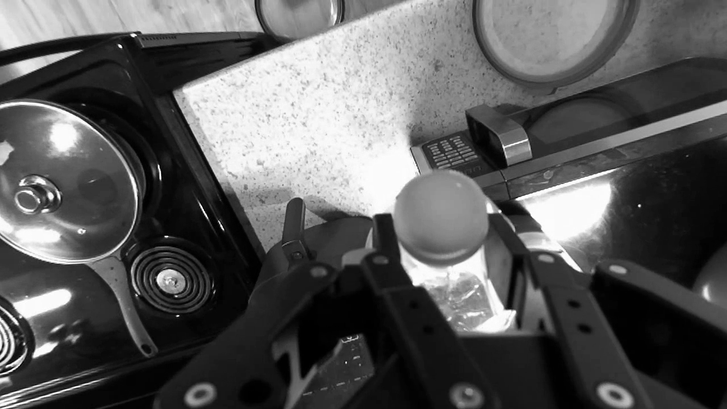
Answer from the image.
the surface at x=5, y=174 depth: 61 centimetres.
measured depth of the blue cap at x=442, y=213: 15 centimetres.
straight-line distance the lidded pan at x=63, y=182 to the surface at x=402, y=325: 72 centimetres.
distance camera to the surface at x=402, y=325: 9 centimetres.
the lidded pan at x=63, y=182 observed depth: 63 centimetres.
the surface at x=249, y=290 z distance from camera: 79 centimetres.
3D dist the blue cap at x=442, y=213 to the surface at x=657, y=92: 60 centimetres.
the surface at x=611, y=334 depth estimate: 9 centimetres.
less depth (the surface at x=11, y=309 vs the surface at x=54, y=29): The surface at x=11, y=309.
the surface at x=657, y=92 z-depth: 58 centimetres.
